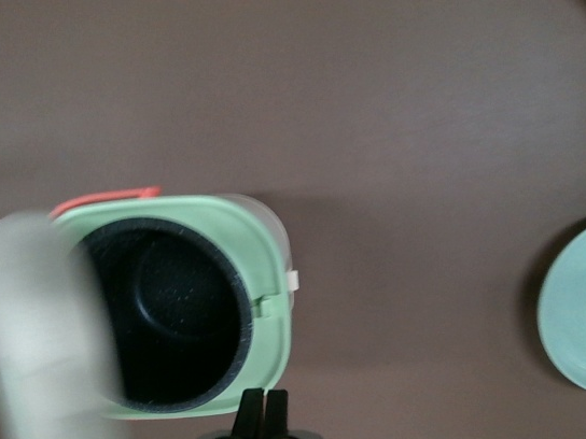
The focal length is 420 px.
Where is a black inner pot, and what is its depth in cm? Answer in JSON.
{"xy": [173, 291], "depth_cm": 31.1}
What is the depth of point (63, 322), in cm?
22.8
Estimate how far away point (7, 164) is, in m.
0.44
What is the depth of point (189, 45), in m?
0.41
